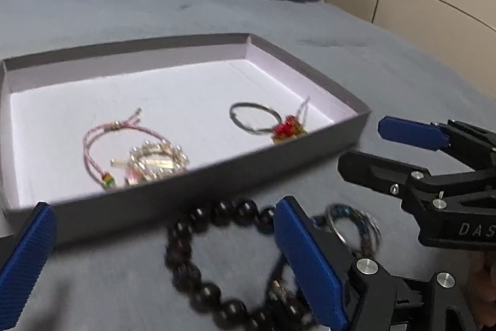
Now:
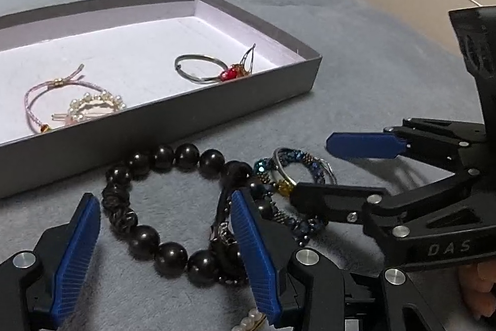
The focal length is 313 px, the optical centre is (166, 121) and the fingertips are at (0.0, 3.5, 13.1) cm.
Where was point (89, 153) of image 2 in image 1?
[152, 206]
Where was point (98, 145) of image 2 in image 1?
[161, 199]
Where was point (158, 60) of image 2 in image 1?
[213, 106]
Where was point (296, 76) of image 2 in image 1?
[348, 130]
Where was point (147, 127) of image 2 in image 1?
[209, 182]
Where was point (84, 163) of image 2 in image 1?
[146, 215]
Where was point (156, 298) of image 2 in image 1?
out of view
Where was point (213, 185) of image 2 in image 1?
[269, 241]
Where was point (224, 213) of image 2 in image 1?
[279, 268]
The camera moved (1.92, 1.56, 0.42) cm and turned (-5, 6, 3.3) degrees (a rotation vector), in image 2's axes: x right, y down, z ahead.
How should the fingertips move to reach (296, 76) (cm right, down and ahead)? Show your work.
In image 1: (348, 130)
Lens distortion: too large to triangulate
Depth by eye: about 23.7 cm
Right of the camera: about 10.5 cm
Down from the camera: about -3.6 cm
Offset = (right, down, depth) - fingertips = (10.5, -3.6, 23.7) - (0.0, 3.5, 13.1) = (10.5, -7.1, 10.6) cm
Would closing now pinch that exact spot? no
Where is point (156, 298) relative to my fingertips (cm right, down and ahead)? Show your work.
In image 1: out of view, so can't triangulate
Depth by eye: about 11.7 cm
Right of the camera: about -0.4 cm
Down from the camera: about 7.5 cm
Offset = (right, down, depth) - fingertips = (-0.4, 7.5, 11.7) - (0.0, 3.5, 13.1) = (-0.4, 4.0, -1.4) cm
Would closing now pinch that exact spot? no
